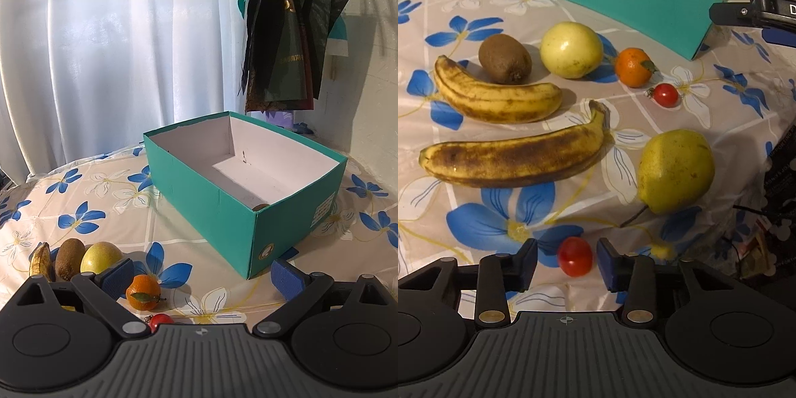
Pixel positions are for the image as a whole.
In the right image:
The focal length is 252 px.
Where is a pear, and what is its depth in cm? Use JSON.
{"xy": [676, 170], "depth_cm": 16.1}
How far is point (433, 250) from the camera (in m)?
0.17
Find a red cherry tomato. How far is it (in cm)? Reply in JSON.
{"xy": [575, 257], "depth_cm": 16.0}
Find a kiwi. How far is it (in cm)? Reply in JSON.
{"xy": [504, 59], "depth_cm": 20.8}
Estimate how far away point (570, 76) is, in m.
0.23
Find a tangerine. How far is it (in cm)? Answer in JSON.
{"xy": [633, 67], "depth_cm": 22.2}
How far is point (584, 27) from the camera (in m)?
0.21
